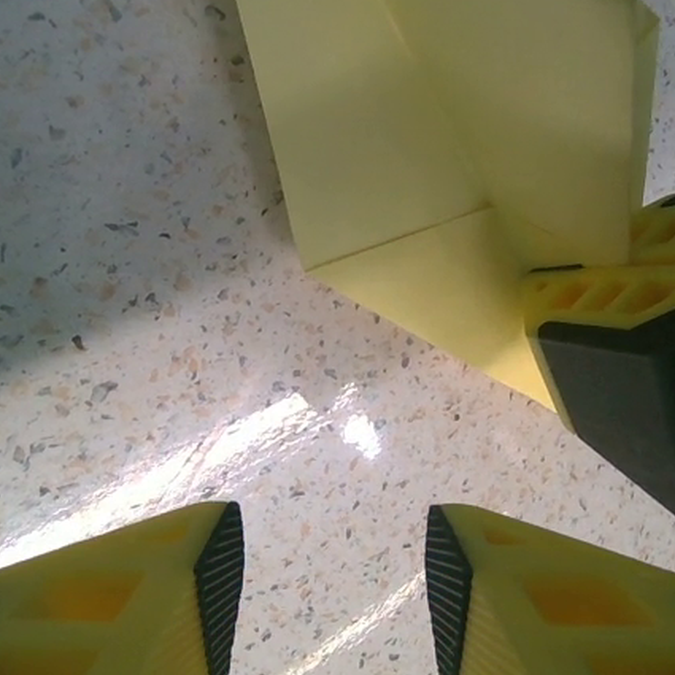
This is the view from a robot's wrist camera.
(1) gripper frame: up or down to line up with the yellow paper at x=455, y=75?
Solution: up
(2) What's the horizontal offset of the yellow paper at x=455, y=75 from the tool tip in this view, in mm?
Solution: 27 mm to the right
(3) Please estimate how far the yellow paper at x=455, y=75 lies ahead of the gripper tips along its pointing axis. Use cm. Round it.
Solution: approx. 8 cm
